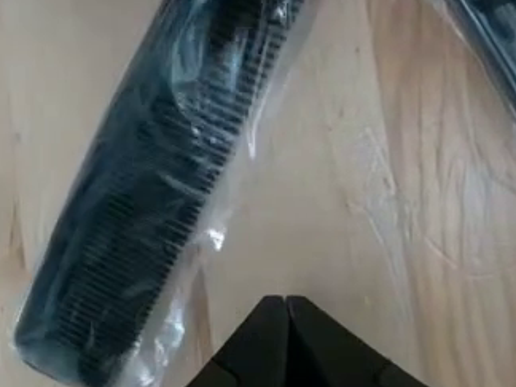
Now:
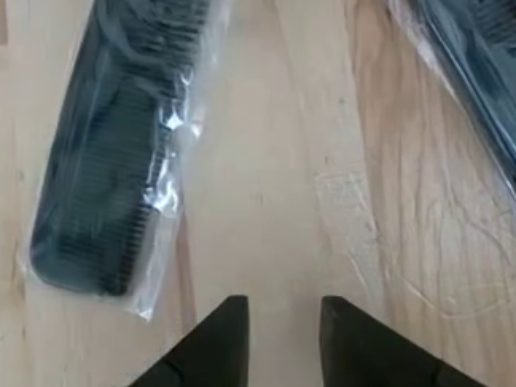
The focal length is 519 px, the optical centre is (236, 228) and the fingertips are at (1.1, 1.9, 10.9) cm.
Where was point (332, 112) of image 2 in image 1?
[347, 62]
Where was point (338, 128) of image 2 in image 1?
[354, 79]
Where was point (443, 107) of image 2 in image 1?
[464, 55]
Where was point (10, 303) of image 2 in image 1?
[9, 272]
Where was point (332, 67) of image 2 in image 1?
[346, 15]
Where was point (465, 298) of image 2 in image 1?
[490, 257]
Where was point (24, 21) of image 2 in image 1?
out of view
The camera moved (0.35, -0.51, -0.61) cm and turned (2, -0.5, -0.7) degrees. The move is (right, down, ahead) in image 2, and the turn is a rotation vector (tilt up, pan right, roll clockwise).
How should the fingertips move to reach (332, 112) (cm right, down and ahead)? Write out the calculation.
In image 1: (347, 62)
Lens distortion: small
Corrected for the turn = (347, 62) rotated by (-2, 0.5, 0.7) degrees = (352, 83)
Parallax in y = 83 - 112 = -29 px
Pixels from centre = 83 - 228 = -145 px
Depth = (focal length * move down - pixels from centre * move ahead) / parallax = (519 * (-0.51) - (-145) * (-0.61)) / (-29) = (-264.69 - 88.45) / (-29) = -353.14 / (-29) = 12.2 cm
Right of the camera = (x - centre x) * depth / focal length = (332 - 236) * 12.2 / 519 = 2.3 cm
Down from the camera = (y - centre y) * depth / focal length = (112 - 228) * 12.2 / 519 = -2.7 cm
Offset = (right, down, depth) - fingertips = (2.3, -2.7, 12.2) - (1.1, 1.9, 10.9) = (1.2, -4.6, 1.3) cm
Between the fingers? no
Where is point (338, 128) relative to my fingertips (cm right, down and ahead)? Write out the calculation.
In image 1: (354, 79)
Lens distortion: small
Corrected for the turn = (354, 79) rotated by (-2, 0.5, 0.7) degrees = (359, 100)
Parallax in y = 100 - 128 = -28 px
Pixels from centre = 100 - 228 = -128 px
Depth = (focal length * move down - pixels from centre * move ahead) / parallax = (519 * (-0.51) - (-128) * (-0.61)) / (-28) = (-264.69 - 78.08) / (-28) = -342.77 / (-28) = 12.2 cm
Right of the camera = (x - centre x) * depth / focal length = (338 - 236) * 12.2 / 519 = 2.4 cm
Down from the camera = (y - centre y) * depth / focal length = (128 - 228) * 12.2 / 519 = -2.4 cm
Offset = (right, down, depth) - fingertips = (2.4, -2.4, 12.2) - (1.1, 1.9, 10.9) = (1.3, -4.3, 1.3) cm
Between the fingers? no
